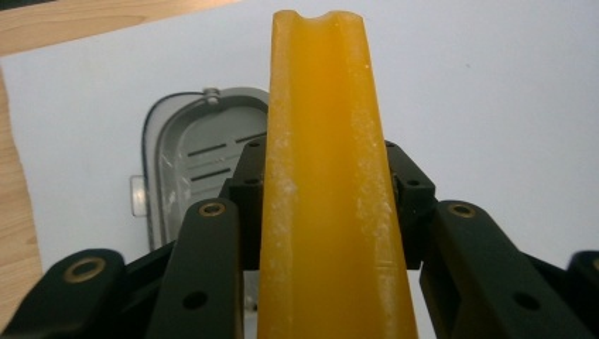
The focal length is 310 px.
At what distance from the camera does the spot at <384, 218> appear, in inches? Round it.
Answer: Roughly 3in from the viewpoint.
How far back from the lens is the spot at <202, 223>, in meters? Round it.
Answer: It's 0.07m away.
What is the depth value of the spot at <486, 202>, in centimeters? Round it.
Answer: Maybe 23cm.
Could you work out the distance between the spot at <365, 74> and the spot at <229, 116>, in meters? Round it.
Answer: That's roughly 0.12m.
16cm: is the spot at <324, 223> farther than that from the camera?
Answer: nope
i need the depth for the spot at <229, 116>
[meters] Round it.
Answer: Approximately 0.19m.
